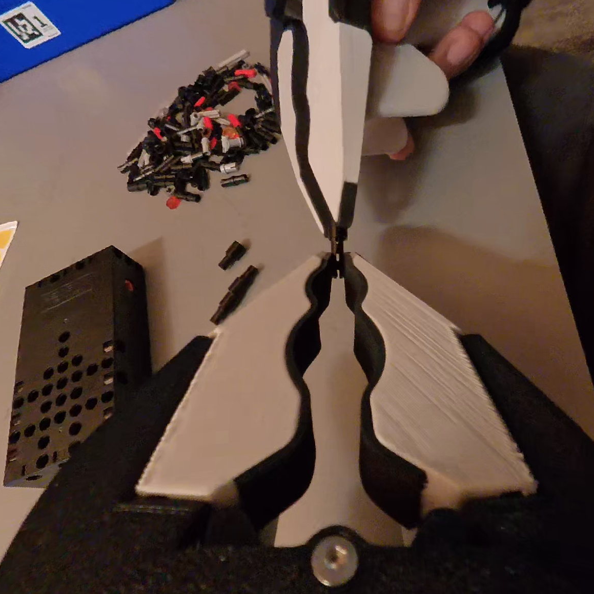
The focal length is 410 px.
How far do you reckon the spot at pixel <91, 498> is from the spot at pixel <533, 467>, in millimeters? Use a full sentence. The vector from the spot at pixel <91, 498> to the spot at pixel <533, 467> has a length of 69 mm.
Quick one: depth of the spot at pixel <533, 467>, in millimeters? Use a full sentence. Looking through the camera, the spot at pixel <533, 467> is about 64 mm away.
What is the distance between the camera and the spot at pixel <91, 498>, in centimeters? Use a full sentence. The distance between the lens and the spot at pixel <91, 498> is 6.6 cm.
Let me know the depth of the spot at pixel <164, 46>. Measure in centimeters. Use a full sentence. Along the camera's viewing axis, the spot at pixel <164, 46> is 36.3 cm out.
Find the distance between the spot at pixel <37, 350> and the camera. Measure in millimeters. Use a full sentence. The spot at pixel <37, 350> appears at a camera distance of 216 mm.
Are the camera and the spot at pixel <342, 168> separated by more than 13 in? No
